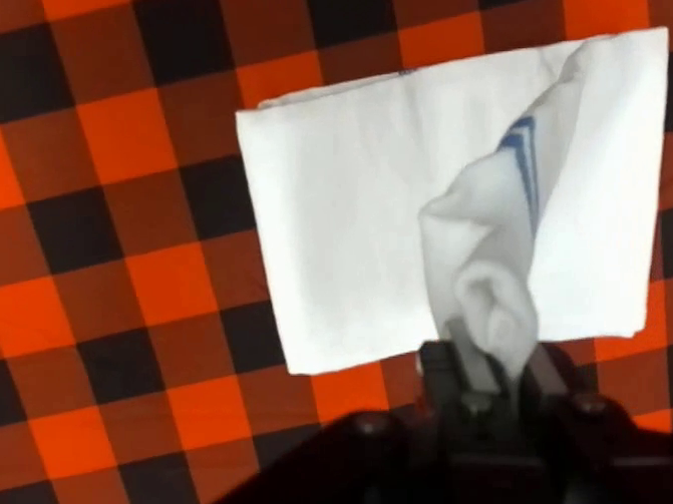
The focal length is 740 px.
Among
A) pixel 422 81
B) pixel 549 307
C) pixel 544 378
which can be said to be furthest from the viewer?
pixel 549 307

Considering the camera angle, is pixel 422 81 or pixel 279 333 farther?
pixel 279 333

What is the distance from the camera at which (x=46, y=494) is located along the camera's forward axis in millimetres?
436

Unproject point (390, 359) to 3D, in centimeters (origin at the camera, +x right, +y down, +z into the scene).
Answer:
(3.1, 6.1, 41.7)

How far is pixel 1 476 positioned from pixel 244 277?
19.3 cm

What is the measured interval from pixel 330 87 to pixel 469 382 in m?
0.251

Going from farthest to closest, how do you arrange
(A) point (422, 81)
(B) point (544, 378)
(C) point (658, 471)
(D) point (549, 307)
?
(D) point (549, 307) → (A) point (422, 81) → (B) point (544, 378) → (C) point (658, 471)

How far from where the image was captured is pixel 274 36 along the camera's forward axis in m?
0.364

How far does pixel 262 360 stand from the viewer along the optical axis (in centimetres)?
41.3

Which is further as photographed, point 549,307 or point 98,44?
point 549,307

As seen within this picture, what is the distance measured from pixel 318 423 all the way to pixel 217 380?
6.4 cm

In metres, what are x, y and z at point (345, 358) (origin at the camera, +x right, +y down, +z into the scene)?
(0.005, 0.059, 0.408)

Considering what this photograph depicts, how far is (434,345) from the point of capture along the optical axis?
0.167 metres

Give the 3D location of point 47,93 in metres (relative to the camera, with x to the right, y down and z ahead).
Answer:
(-0.143, -0.078, 0.371)

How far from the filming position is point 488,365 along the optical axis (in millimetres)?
146

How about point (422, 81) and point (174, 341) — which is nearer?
point (422, 81)

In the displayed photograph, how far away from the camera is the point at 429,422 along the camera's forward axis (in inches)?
5.14

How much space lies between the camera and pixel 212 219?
0.390m

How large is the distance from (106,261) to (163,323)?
45 mm

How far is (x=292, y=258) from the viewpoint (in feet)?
1.273

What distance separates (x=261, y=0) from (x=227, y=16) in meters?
0.018

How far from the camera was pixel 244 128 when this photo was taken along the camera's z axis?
359 millimetres

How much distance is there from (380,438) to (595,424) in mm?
37
